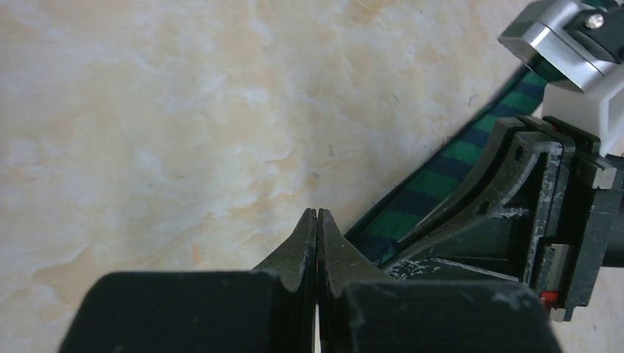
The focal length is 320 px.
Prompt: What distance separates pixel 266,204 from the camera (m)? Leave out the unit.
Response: 0.235

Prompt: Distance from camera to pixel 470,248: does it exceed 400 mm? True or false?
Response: False.

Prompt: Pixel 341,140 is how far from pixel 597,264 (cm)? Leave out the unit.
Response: 18.1

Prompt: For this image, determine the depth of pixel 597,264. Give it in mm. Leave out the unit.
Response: 147

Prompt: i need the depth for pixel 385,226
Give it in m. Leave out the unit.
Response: 0.259

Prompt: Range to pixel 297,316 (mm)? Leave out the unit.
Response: 49

